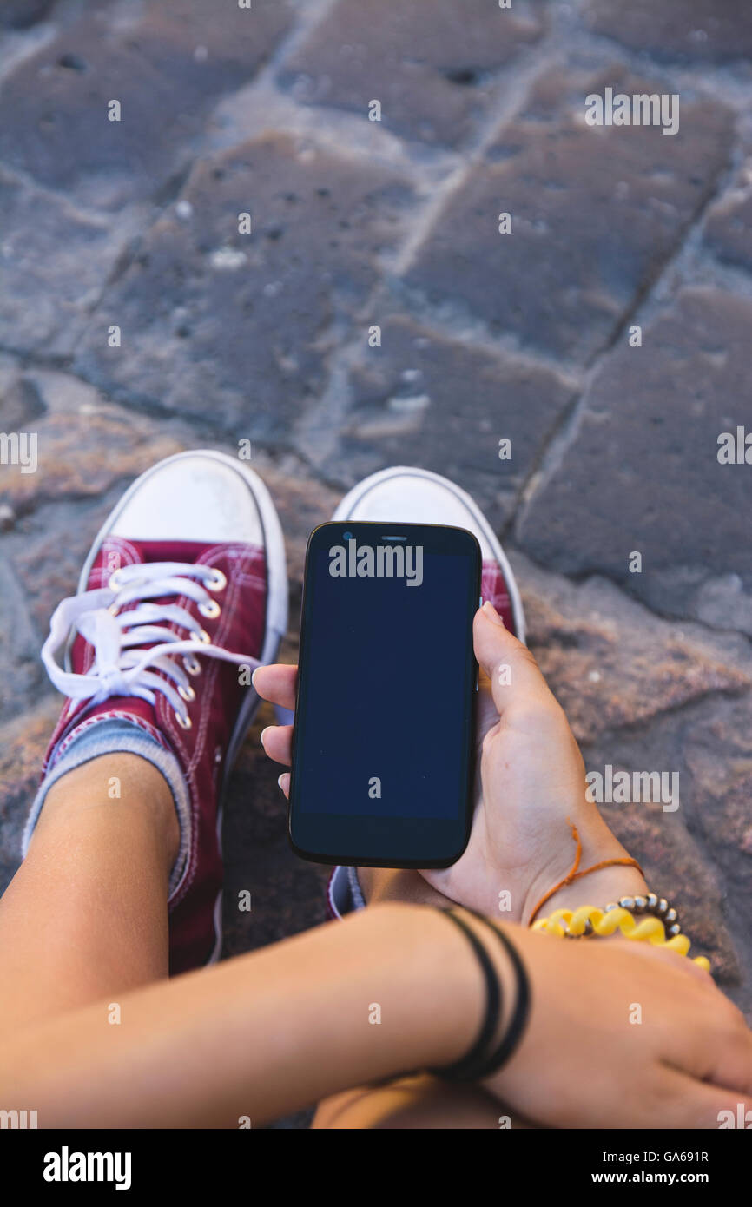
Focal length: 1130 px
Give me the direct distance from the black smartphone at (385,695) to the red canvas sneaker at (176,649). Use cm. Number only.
13.6
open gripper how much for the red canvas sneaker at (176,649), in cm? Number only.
11.3
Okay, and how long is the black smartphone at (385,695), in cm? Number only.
13.3
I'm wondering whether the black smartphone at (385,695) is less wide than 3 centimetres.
No.
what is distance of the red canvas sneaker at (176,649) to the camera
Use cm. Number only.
53.5
